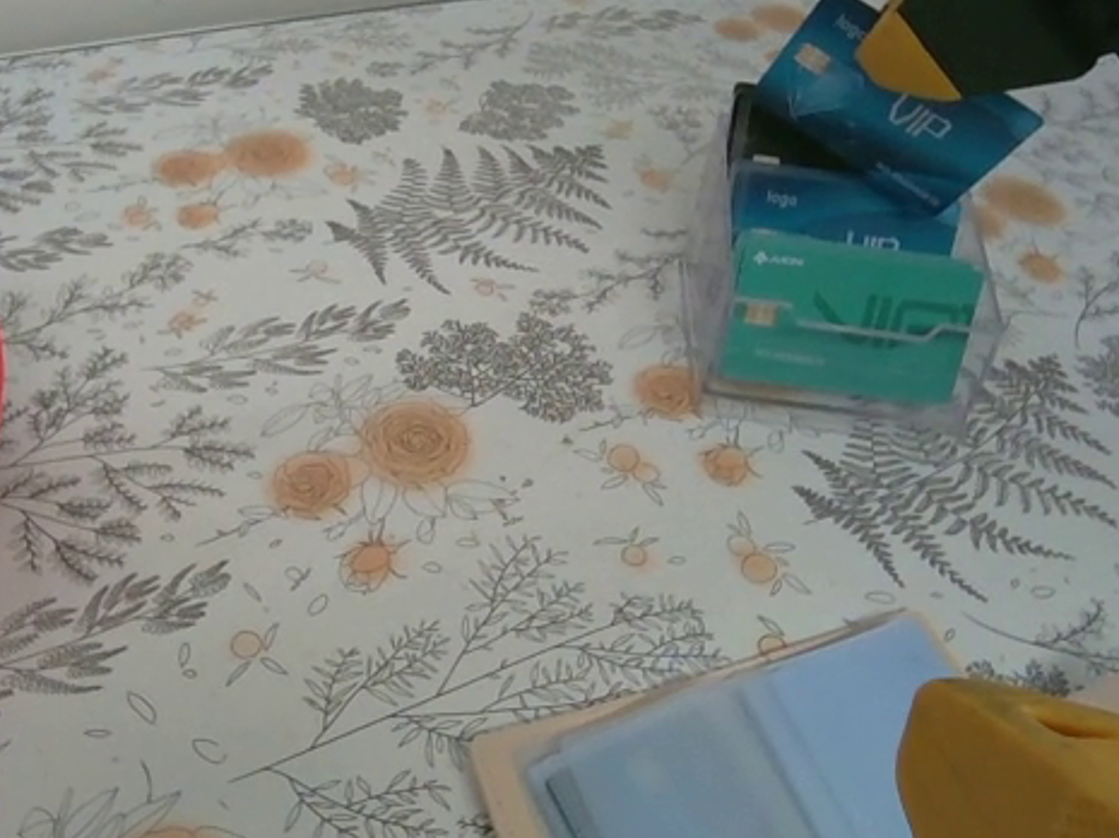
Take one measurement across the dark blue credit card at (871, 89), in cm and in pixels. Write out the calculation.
Physical span ≈ 8.9 cm
Endpoints: (793, 34), (988, 171)
Apparent span = sqrt((988 - 793)^2 + (171 - 34)^2) = 238 px
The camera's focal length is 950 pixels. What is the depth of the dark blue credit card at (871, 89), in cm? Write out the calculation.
Depth = focal length * physical span / apparent span = 950 * 8.9 / 238 = 35.5 cm
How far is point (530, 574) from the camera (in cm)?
31.8
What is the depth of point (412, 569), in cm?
31.7
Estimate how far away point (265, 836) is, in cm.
25.7
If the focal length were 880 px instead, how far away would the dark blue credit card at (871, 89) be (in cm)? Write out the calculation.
Depth = focal length * physical span / apparent span = 880 * 8.9 / 238 = 32.9 cm
